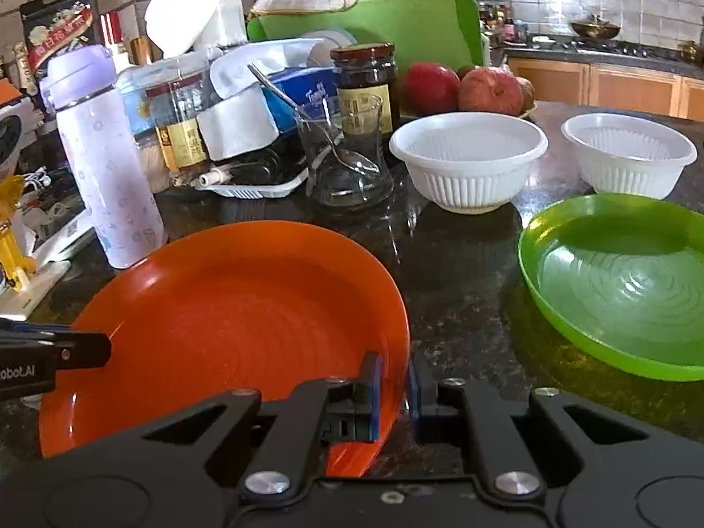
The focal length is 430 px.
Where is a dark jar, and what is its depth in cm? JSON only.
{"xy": [363, 69], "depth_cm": 38.1}
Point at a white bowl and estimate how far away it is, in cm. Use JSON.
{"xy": [655, 167], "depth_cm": 27.7}
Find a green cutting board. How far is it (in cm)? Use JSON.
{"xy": [436, 28], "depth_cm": 59.1}
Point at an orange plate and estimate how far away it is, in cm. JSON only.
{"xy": [269, 306], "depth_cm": 18.8}
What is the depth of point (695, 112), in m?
1.98
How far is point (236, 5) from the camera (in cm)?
44.0
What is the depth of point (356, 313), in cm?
17.3
